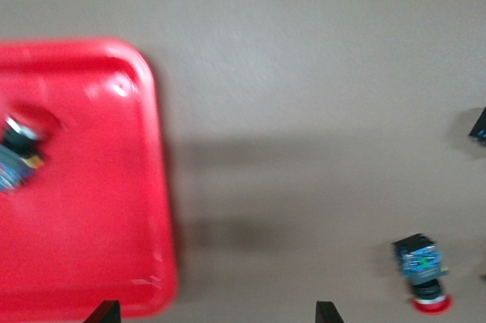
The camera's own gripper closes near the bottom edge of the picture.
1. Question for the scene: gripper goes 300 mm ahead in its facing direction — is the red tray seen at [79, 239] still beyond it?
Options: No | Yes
No
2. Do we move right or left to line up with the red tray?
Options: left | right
left
